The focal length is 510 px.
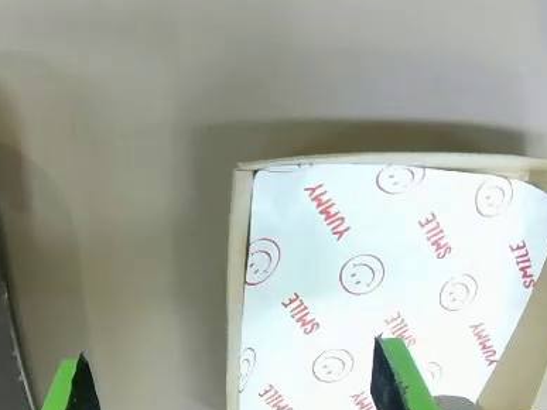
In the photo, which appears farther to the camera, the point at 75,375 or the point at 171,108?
the point at 171,108

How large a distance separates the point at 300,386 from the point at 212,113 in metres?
0.12

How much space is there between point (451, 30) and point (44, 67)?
143 mm

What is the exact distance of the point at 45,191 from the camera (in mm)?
171

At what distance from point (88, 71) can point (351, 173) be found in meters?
0.10

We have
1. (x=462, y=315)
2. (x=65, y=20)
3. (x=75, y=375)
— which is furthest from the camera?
(x=462, y=315)

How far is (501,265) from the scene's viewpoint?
20.2 cm

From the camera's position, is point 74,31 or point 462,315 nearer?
point 74,31

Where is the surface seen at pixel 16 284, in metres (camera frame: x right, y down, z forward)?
(-0.100, 0.032, 0.181)

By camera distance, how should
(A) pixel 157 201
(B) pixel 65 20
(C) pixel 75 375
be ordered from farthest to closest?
(A) pixel 157 201 > (B) pixel 65 20 > (C) pixel 75 375

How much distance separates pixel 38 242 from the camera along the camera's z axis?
17.7 cm

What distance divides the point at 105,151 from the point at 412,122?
109 mm

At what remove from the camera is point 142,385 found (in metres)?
0.20

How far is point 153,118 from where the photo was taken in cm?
16.8

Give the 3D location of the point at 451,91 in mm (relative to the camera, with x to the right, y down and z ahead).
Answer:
(65, -41, 177)

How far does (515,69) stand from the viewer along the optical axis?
0.18 m

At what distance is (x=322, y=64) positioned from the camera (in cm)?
16.9

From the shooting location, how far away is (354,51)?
16.8 cm

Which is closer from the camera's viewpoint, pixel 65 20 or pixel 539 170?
pixel 65 20

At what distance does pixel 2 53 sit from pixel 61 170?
0.05 meters

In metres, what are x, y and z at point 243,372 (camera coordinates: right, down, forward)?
(-0.012, 0.068, 0.200)

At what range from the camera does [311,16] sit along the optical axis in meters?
0.16

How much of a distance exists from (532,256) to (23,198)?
0.20 metres
